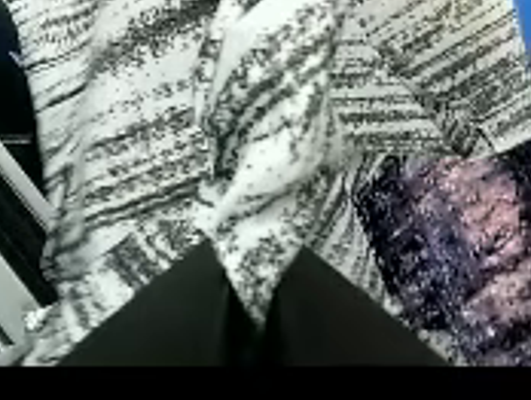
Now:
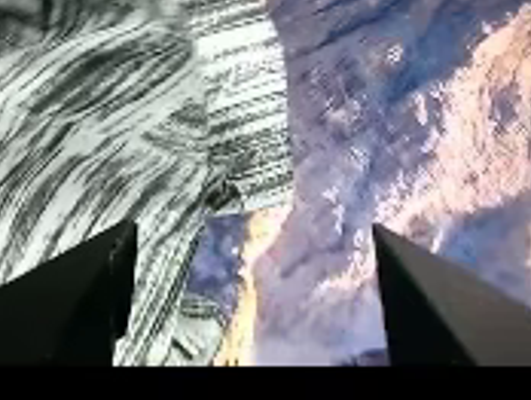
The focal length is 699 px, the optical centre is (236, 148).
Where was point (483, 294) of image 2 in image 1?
on the gripper
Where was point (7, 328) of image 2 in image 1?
on the gripper
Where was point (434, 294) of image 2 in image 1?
on the gripper
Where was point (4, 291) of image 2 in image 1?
on the gripper
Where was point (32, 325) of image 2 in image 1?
on the gripper
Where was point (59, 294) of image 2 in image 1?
on the gripper
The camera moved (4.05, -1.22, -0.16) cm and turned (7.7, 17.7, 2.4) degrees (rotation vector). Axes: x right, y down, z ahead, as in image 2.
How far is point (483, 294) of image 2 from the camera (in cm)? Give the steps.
Match in image 1: it moves with the camera, so can't triangulate
Depth by eye ≈ 11.1 cm
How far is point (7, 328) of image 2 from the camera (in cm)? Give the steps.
Match in image 1: it moves with the camera, so can't triangulate
Depth by eye ≈ 10.4 cm
